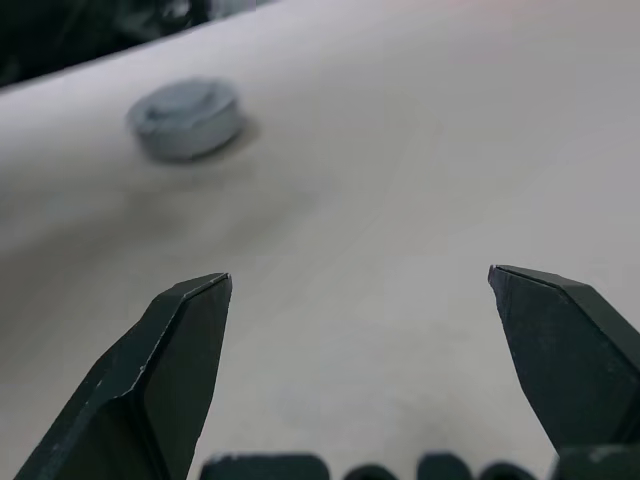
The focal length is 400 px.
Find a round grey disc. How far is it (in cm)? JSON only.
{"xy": [190, 117], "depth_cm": 28.8}
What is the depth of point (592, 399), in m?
0.067
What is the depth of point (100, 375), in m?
0.060
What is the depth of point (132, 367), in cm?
6.1
